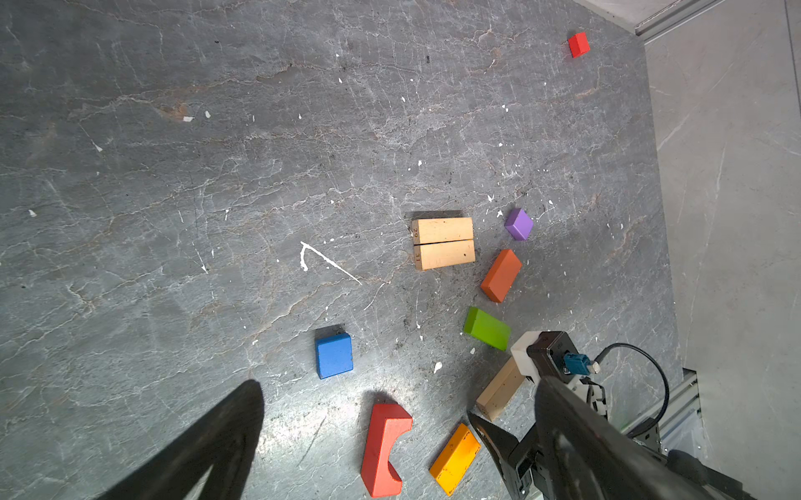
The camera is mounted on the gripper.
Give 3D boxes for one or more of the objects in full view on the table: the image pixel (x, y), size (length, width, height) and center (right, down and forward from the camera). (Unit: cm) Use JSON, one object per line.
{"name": "red arch block", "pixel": [388, 421], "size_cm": [6.7, 3.3, 2.9], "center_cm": [-1.7, 17.0, 27.4]}

